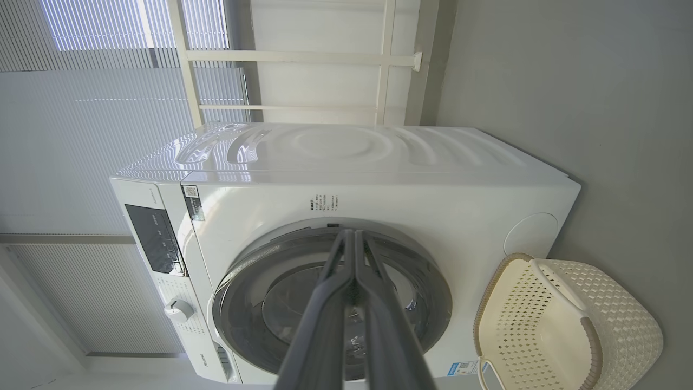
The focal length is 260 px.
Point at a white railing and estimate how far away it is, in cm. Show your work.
Position in the image: (383, 60)
Endpoints: (180, 64), (420, 64)
Apparent size = 420 - 180 = 240 px
Actual size ~ 93.0 cm
Distance from the camera = focal length * actual size / apparent size = 260 * 93.0 / 240 = 100.8 cm
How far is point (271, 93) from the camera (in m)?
1.127
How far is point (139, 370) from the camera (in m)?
1.796
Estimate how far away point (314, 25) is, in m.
1.044
